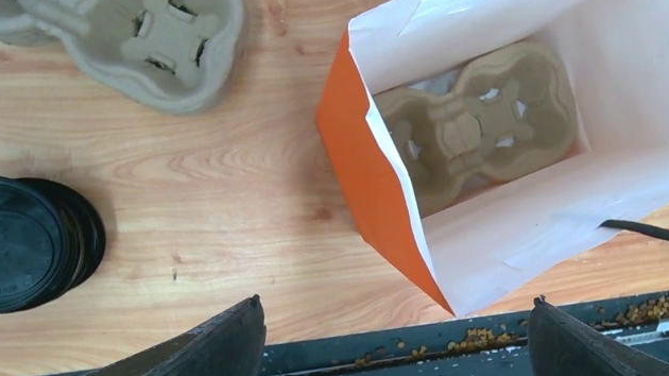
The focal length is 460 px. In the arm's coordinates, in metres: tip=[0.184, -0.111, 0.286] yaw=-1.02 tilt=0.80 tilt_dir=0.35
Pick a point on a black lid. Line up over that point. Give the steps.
Black lid: pixel (2, 231)
Where the gripper would land: (335, 237)
Gap right in the picture ≈ -0.229 m
Gap up in the picture ≈ 0.011 m
Picture right, in the arm's axes = (cos(yaw), sin(yaw)) = (cos(-1.02), sin(-1.02)) = (0.523, -0.852)
Picture up, in the arm's axes = (-sin(yaw), cos(yaw)) = (0.852, 0.523)
Move = gap right · picture right + gap up · picture up = -0.229 · (0.523, -0.852) + 0.011 · (0.852, 0.523) = (-0.110, 0.201) m
New position = tip + move = (0.184, -0.111) + (-0.110, 0.201) = (0.074, 0.090) m
Distance to move = √((-0.110)² + 0.201²) = 0.229 m
Lined up before the move (within 0.02 m)? 0.229 ≥ 0.02, so no
